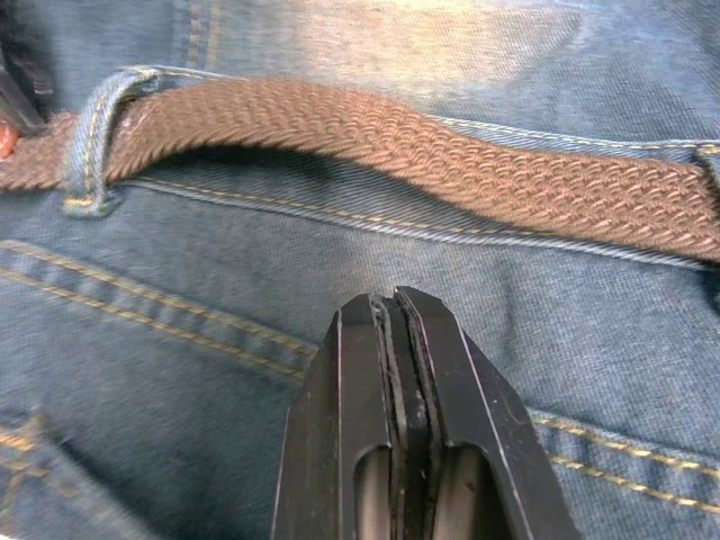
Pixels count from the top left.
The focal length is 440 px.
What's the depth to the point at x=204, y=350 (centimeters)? 10.6
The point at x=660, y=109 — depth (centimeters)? 12.5
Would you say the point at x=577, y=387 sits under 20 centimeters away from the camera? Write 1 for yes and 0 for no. 1
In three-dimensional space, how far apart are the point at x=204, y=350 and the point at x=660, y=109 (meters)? 0.141
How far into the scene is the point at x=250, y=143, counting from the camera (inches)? 4.2
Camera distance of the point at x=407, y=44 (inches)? 5.4
